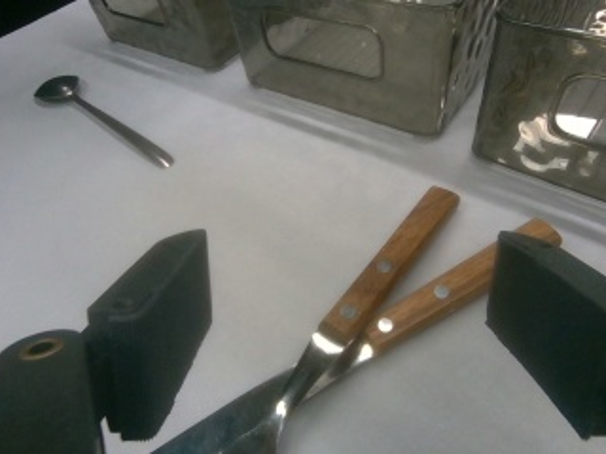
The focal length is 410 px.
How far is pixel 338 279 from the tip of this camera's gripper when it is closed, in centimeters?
8.1

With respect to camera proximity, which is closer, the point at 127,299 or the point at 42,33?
the point at 127,299

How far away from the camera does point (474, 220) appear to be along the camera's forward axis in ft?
0.657

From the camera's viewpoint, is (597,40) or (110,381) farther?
(597,40)

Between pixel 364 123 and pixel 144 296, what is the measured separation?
214mm

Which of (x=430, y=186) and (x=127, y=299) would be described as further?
(x=430, y=186)

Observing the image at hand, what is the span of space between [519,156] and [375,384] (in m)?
0.135

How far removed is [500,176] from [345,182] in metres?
0.082

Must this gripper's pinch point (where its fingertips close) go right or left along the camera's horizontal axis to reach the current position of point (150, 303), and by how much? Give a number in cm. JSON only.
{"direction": "left", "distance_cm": 3.6}

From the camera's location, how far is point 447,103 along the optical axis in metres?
0.225

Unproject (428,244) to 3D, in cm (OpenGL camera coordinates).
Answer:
(6.0, -0.9, -19.5)

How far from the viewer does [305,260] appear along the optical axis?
0.200 m

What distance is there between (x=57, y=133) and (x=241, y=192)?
166 millimetres

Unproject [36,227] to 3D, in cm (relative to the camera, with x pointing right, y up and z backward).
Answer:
(-15.6, -0.1, -24.3)

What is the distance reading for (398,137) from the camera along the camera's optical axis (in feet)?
0.808

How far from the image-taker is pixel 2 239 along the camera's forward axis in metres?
0.241

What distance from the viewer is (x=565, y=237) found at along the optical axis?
18.7 cm

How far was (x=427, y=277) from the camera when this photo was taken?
0.185m

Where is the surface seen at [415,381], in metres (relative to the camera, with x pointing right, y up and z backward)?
(0.044, -0.060, -0.157)

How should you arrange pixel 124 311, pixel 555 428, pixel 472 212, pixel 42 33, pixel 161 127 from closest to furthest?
pixel 124 311 → pixel 555 428 → pixel 472 212 → pixel 161 127 → pixel 42 33

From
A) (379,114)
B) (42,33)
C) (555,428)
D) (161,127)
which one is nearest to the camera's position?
(555,428)

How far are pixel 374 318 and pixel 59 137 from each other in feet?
0.868

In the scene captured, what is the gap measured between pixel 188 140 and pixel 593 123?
22.5 cm

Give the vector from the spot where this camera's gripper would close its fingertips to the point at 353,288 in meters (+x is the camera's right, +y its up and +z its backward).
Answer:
(0.009, -0.018, -0.053)

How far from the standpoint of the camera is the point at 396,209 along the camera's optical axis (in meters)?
0.212

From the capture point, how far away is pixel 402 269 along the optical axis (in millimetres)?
174

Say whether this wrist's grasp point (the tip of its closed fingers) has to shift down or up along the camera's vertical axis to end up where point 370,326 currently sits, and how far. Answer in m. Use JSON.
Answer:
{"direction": "down", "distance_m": 0.033}
